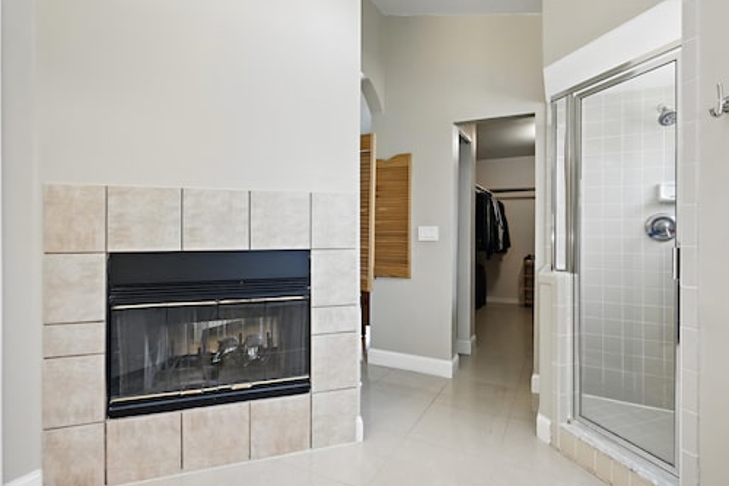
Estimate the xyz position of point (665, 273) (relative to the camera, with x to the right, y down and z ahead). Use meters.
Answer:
(1.60, 0.16, 2.19)

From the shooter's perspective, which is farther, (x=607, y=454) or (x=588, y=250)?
(x=588, y=250)

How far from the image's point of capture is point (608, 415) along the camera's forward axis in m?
2.25

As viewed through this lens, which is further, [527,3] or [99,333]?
[527,3]

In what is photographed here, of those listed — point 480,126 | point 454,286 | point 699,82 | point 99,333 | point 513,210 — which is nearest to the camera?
point 699,82

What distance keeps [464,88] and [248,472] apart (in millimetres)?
3117

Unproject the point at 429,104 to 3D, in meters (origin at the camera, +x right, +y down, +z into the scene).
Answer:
(0.57, -1.21, 3.63)

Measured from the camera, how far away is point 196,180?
6.83 ft

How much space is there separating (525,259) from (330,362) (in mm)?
5650

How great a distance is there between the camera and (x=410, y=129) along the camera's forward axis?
3.72m

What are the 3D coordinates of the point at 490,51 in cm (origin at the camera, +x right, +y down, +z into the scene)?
(103, -156, 336)

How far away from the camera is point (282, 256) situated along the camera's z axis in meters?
2.27

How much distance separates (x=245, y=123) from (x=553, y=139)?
70.0 inches

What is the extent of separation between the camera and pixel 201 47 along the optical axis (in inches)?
81.4

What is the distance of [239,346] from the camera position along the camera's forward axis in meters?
2.25

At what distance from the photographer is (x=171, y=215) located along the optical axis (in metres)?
2.04

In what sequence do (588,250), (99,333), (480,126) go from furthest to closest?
(480,126), (588,250), (99,333)

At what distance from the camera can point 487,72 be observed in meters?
3.38

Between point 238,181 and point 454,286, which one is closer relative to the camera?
point 238,181

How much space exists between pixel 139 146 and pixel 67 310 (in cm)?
80

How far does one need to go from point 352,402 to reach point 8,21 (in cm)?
238

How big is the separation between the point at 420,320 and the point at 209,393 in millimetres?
2007

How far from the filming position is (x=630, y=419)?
85.7 inches
